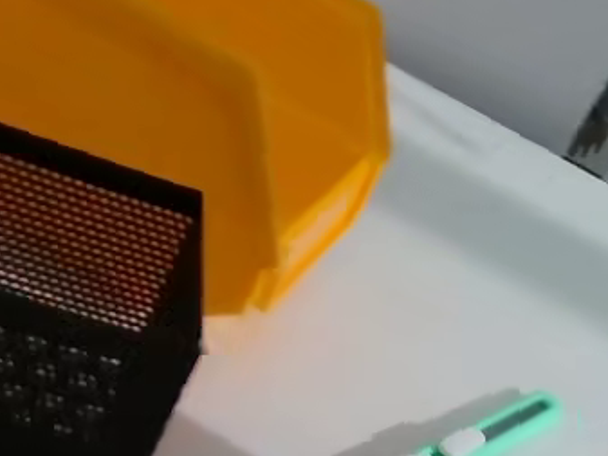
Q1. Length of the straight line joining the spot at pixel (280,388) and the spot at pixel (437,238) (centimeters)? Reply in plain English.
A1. Approximately 18.9 cm.

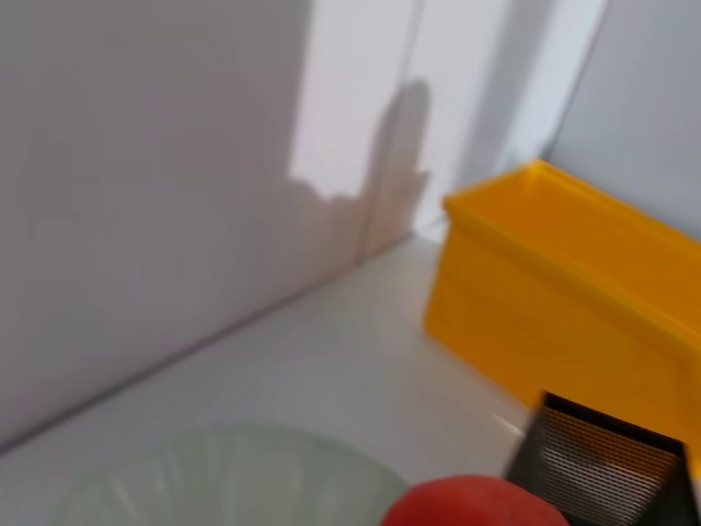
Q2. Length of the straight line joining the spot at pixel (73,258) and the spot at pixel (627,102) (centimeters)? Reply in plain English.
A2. Approximately 67.9 cm.

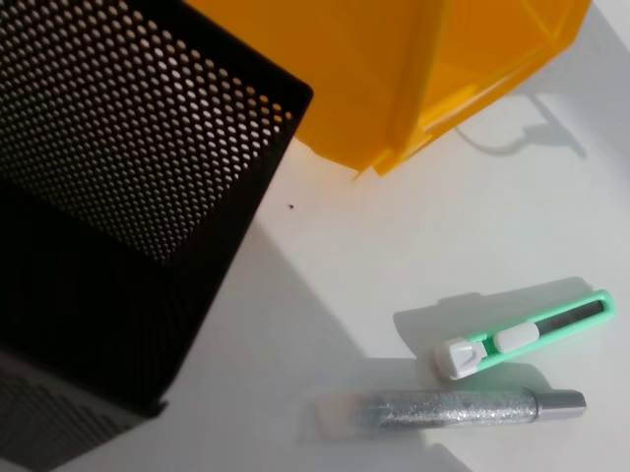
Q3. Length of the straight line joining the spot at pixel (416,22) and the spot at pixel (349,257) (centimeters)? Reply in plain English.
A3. Approximately 10.3 cm.

